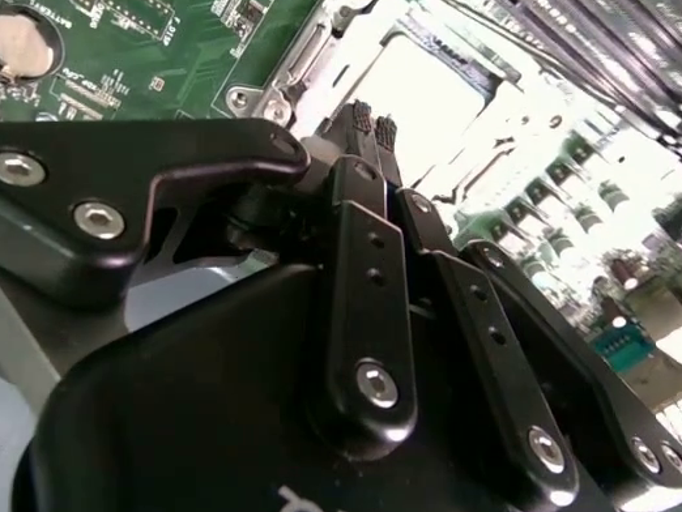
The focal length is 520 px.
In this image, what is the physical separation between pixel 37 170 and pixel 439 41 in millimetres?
128

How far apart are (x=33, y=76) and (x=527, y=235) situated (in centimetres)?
18.5

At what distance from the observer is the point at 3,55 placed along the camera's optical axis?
6.19 inches

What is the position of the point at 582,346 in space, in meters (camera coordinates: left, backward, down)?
(-0.052, -0.114, 0.020)

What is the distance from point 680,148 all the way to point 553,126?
40mm

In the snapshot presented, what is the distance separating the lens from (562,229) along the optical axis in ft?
0.687

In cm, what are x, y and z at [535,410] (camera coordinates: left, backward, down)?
(-3.1, -8.3, 2.4)

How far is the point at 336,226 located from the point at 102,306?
0.146ft

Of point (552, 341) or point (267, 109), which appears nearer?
point (552, 341)

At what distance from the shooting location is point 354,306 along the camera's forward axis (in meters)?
0.081

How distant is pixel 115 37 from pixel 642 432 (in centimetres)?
17.6

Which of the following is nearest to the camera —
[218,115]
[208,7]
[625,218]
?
[208,7]

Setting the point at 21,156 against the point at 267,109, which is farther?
the point at 267,109

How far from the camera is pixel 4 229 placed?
2.65 inches

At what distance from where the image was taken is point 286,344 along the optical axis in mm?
78

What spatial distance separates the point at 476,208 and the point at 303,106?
0.258 ft

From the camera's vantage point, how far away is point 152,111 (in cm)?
17.6

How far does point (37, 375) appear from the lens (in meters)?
0.067

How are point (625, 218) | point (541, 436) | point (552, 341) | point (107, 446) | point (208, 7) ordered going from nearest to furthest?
point (107, 446) < point (541, 436) < point (552, 341) < point (208, 7) < point (625, 218)

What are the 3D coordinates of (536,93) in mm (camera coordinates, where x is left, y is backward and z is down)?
(-65, -173, -54)

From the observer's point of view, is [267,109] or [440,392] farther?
[267,109]

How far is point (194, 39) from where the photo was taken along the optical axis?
16.2 centimetres

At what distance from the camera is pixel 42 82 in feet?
0.553
